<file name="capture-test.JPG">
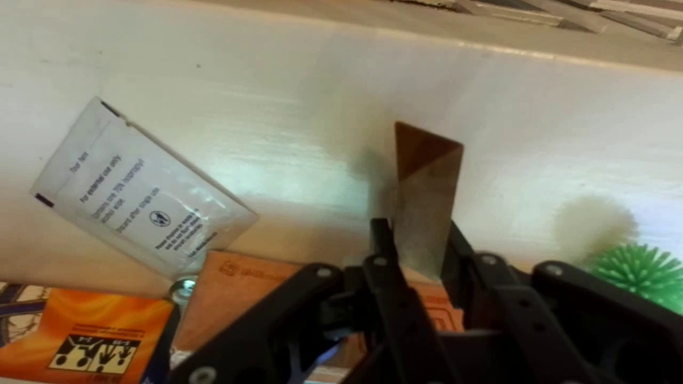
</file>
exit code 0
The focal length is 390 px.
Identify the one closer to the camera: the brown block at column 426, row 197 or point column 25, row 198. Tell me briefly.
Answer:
That's the brown block at column 426, row 197.
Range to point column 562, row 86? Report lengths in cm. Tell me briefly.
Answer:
I'd say 14.1 cm.
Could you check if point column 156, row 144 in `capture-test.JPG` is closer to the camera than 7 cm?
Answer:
no
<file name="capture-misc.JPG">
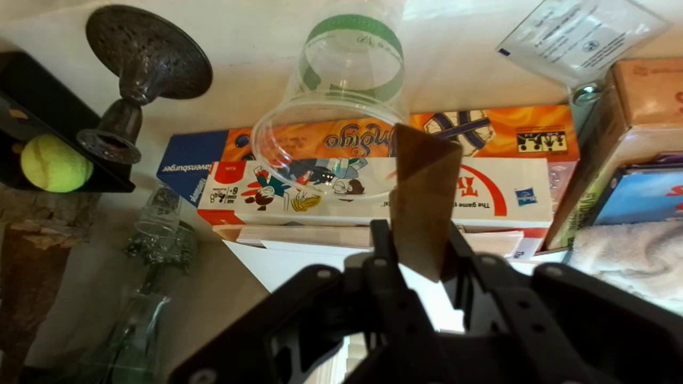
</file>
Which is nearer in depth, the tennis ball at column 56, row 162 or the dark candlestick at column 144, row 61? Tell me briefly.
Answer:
The dark candlestick, it seems.
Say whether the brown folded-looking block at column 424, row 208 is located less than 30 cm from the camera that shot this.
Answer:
yes
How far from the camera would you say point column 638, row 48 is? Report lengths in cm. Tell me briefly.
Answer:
Roughly 24.8 cm.
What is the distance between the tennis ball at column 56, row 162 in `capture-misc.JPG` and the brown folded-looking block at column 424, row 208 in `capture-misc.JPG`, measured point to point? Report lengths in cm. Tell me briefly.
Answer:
~40.2 cm
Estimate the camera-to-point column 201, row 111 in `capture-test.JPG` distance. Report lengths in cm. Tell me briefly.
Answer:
Approximately 14.8 cm.
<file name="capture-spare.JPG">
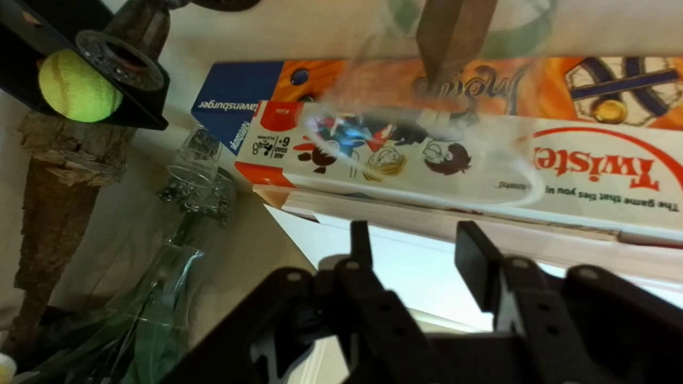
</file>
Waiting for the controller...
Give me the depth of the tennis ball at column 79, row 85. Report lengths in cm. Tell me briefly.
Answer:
Maybe 32.1 cm.
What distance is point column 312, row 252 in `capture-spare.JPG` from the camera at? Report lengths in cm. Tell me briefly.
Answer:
It's about 33.6 cm away.
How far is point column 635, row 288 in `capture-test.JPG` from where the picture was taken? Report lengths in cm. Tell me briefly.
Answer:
Around 16.3 cm.
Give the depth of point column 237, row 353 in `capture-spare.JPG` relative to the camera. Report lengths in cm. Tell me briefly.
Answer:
About 8.8 cm from the camera.
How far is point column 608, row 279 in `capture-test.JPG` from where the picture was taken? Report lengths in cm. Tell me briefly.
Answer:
The depth is 16.9 cm.
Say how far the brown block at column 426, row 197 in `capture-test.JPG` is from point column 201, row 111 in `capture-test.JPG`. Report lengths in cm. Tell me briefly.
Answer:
Looks like 8.9 cm.
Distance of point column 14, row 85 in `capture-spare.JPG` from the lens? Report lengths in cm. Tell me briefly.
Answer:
36.9 cm or so.
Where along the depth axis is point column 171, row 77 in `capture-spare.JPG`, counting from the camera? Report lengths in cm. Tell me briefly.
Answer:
Around 36.0 cm.
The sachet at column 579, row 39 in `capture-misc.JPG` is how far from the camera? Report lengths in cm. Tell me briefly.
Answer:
I'd estimate 24.5 cm.
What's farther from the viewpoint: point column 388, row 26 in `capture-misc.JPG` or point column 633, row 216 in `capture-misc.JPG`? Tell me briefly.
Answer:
Point column 633, row 216 in `capture-misc.JPG` sits farther back.
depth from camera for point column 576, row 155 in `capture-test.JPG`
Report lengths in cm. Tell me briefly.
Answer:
15.8 cm, roughly.
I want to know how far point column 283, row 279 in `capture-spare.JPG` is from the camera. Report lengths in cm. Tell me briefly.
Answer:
Somewhere near 11.6 cm.
